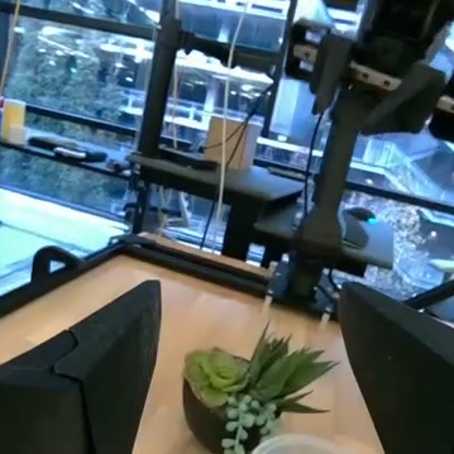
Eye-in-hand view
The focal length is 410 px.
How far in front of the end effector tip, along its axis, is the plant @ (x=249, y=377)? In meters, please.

0.217 meters

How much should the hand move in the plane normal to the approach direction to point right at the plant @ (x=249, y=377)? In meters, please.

0.020 meters right and 0.203 meters down

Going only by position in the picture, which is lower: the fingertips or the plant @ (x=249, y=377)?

the plant @ (x=249, y=377)

